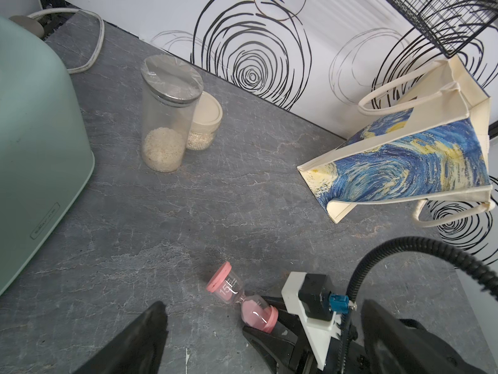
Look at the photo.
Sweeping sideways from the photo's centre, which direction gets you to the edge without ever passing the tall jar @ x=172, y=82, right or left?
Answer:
right
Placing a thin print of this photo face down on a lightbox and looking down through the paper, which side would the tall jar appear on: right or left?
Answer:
right
